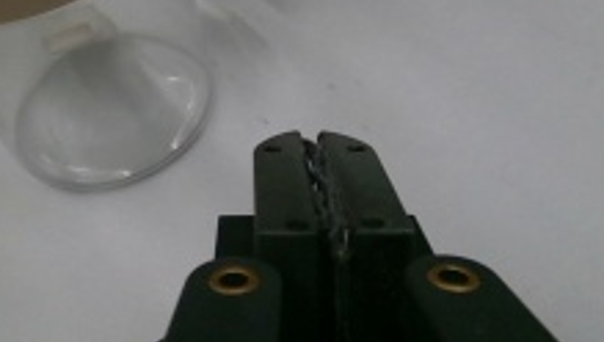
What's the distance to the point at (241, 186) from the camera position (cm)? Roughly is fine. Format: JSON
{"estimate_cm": 19}
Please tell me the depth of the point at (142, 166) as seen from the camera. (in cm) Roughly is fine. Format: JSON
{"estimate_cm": 20}
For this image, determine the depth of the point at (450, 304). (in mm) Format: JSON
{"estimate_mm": 66}
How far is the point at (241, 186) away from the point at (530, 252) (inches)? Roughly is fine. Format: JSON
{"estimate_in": 3}
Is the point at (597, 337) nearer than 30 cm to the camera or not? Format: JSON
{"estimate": true}
